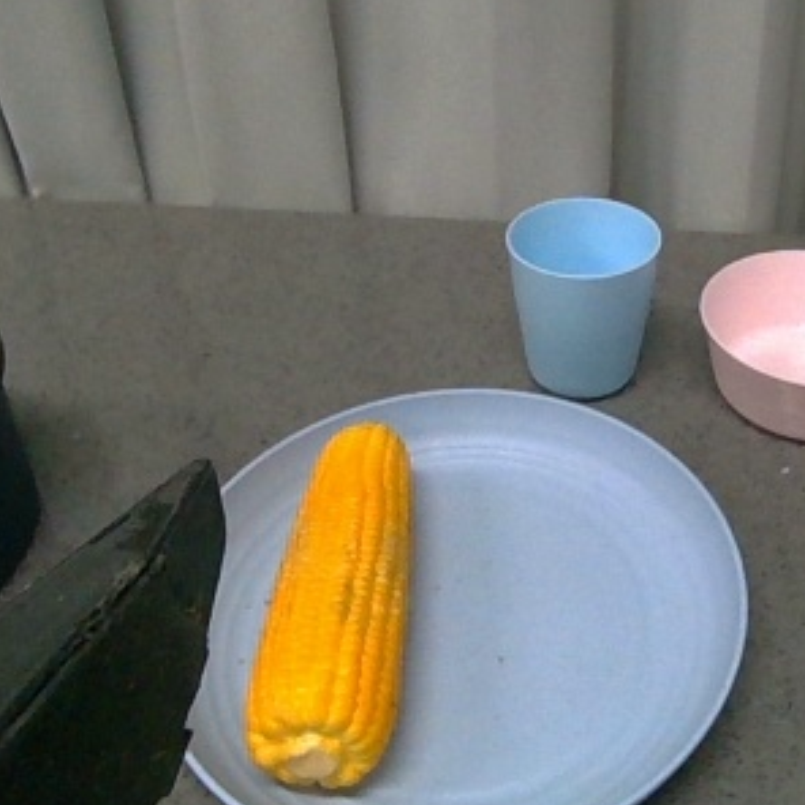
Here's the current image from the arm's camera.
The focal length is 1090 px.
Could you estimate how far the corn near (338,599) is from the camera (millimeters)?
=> 383
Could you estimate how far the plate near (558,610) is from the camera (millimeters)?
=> 439
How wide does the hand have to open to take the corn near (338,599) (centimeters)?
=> 4.9
